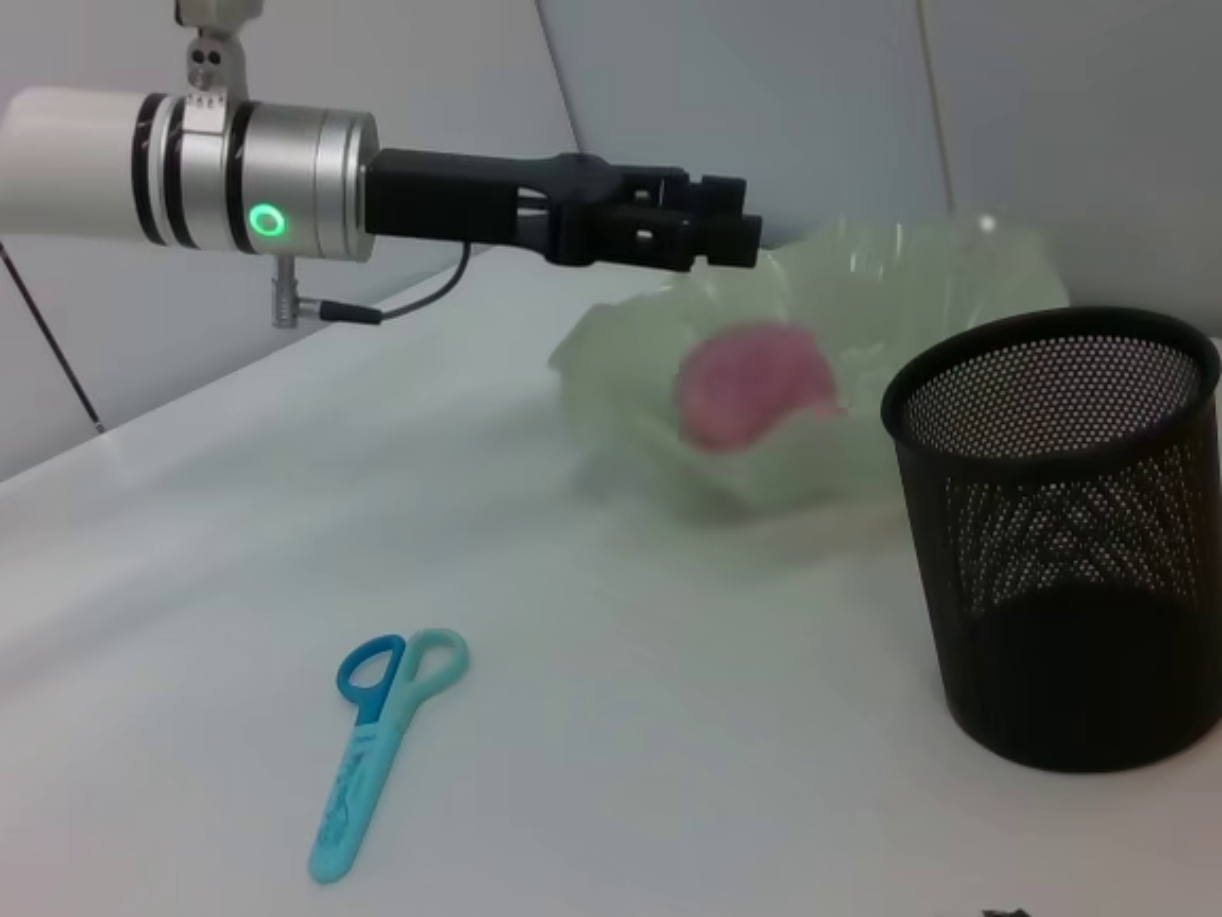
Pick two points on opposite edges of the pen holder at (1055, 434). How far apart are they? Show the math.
True span ≈ 12.8 cm
Edges: (1050, 313), (1056, 769)
Span in the image = sqrt((1056 - 1050)^2 + (769 - 313)^2) = 456 px
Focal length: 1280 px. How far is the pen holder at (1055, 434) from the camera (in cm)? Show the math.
Distance from the camera = focal length * true span / span in the image = 1280 * 12.8 / 456 = 35.9 cm
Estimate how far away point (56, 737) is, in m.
0.540
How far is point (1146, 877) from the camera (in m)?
0.321
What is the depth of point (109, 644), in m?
0.598
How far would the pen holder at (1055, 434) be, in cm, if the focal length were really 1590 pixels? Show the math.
Distance from the camera = focal length * true span / span in the image = 1590 * 12.8 / 456 = 44.6 cm
